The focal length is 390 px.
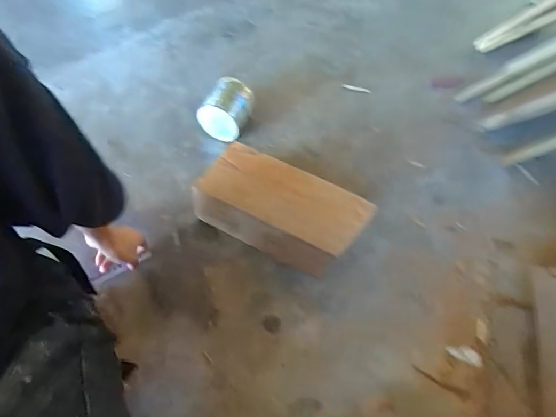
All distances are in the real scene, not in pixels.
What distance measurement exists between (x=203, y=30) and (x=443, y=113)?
763 millimetres

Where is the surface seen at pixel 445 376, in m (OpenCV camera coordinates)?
(0.284, 0.286, 0.662)

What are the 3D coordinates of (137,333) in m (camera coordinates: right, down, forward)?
(-0.241, 0.215, 0.671)

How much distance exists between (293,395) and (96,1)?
1365mm

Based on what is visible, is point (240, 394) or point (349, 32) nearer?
point (240, 394)

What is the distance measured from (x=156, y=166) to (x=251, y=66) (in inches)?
17.07

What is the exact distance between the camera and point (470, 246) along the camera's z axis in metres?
0.812

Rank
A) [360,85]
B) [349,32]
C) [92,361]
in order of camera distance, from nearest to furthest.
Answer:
[92,361], [360,85], [349,32]

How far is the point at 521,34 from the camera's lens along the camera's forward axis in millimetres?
1117

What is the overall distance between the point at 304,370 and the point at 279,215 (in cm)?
26.7

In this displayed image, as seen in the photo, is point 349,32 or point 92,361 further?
point 349,32

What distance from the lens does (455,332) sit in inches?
27.83

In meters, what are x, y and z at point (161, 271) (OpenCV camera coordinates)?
(-0.221, 0.121, 0.744)

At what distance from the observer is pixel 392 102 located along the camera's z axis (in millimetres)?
1142

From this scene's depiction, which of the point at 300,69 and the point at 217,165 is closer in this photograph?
the point at 217,165

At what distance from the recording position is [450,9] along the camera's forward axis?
1.238 m

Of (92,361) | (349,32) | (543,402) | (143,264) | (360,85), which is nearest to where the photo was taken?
(92,361)

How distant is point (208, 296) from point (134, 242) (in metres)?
0.167

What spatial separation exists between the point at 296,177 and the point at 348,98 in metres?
0.475

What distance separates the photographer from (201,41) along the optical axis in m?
1.191

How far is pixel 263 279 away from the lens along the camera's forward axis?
74.8 centimetres

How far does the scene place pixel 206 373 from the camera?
64.9 cm

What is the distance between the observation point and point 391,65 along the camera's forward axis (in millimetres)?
1207
